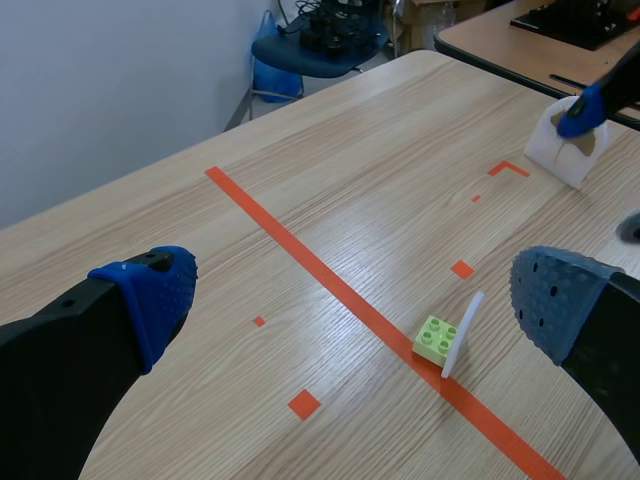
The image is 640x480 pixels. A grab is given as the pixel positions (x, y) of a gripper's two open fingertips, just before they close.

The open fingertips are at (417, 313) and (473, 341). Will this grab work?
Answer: Yes

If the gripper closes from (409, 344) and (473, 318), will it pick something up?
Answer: No

